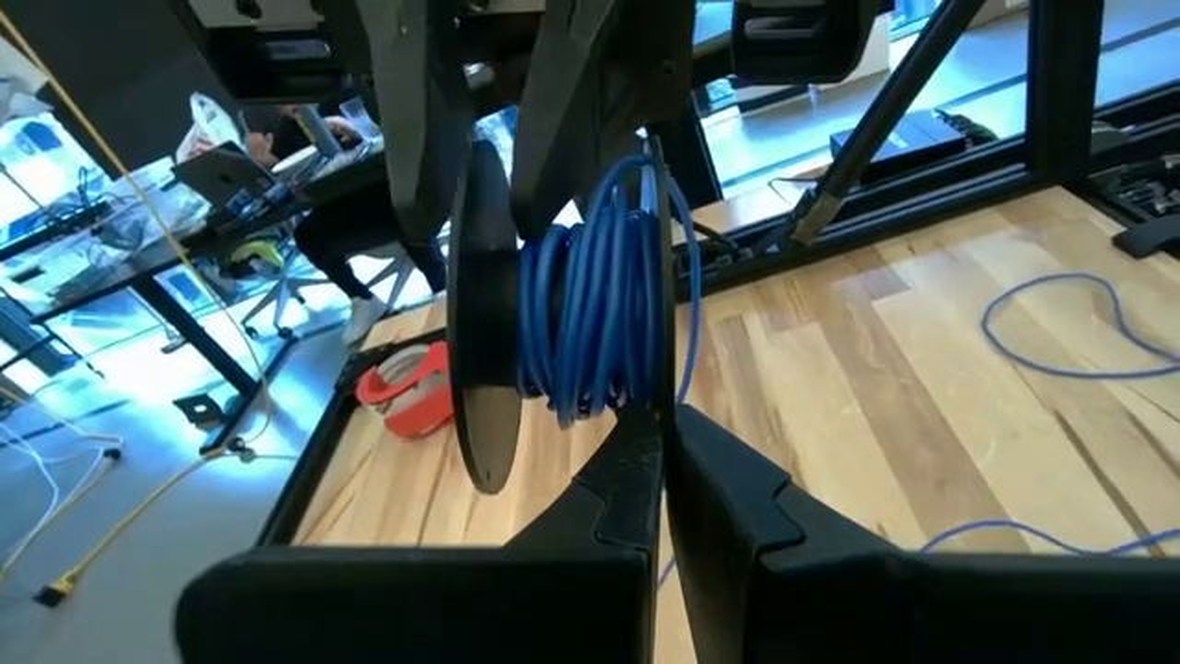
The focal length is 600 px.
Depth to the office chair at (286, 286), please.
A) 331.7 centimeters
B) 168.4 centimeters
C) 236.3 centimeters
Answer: A
